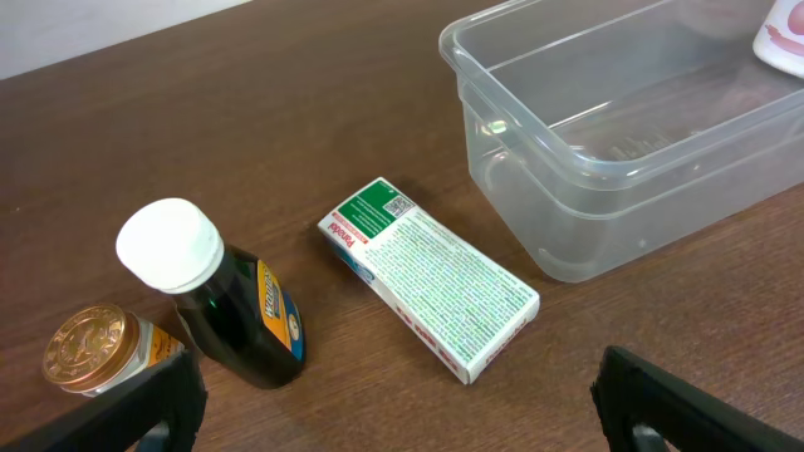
### Was the camera aimed too far left to have the container seen at (635, 121) centred?
yes

### When the gripper slides sideways to push the bottle seen at (239, 313), which side of the gripper leads, left or right, from the camera's view?
left

### If you ran np.flipud on the photo, which side would the bottle seen at (239, 313) appear on, left or right?
left

